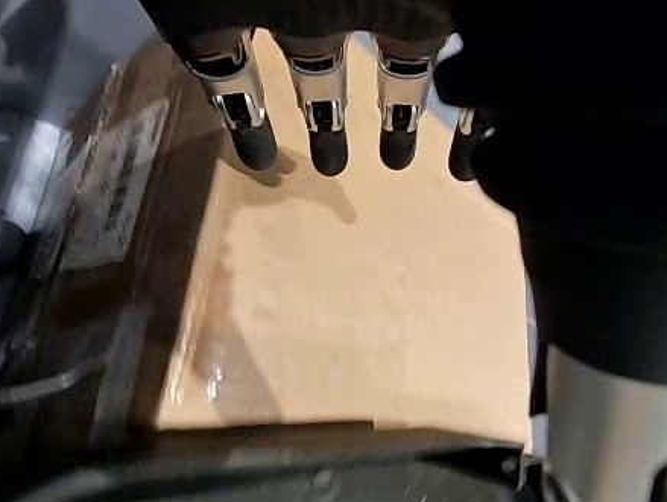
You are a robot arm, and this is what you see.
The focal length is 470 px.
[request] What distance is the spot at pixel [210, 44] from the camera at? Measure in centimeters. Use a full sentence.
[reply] From where the picture was taken, the spot at pixel [210, 44] is about 10 cm away.
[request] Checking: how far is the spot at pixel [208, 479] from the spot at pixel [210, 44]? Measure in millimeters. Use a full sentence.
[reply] The distance of the spot at pixel [208, 479] from the spot at pixel [210, 44] is about 101 mm.
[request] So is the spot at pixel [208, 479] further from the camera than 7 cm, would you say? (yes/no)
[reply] Yes.
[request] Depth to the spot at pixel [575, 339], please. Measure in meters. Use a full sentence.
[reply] From where the picture was taken, the spot at pixel [575, 339] is about 0.06 m away.
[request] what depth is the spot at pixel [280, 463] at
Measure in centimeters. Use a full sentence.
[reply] The spot at pixel [280, 463] is at a depth of 13 cm.
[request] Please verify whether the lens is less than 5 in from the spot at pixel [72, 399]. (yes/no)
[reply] No.
